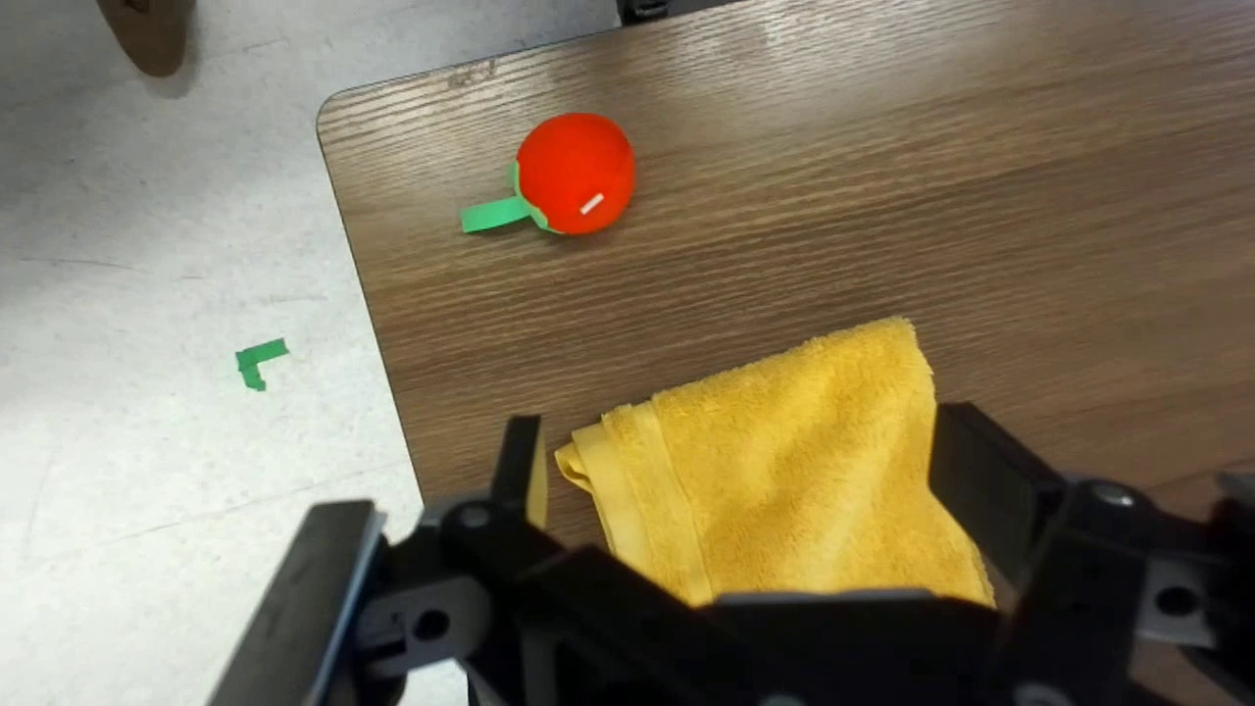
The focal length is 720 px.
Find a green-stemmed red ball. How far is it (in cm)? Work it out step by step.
Location: (579, 173)
Edge pixels: (546, 231), (549, 119)
Span in the image = √((549 - 546)² + (231 - 119)²) = 112 px
Real span ≈ 4.6 cm
Distance = focal length × real span / span in the image = 720 × 4.6 / 112 = 29.6 cm
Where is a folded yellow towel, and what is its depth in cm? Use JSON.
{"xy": [784, 481], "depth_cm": 34.2}
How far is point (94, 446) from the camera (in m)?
0.998
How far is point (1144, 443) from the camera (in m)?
0.372
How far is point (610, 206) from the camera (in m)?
0.299
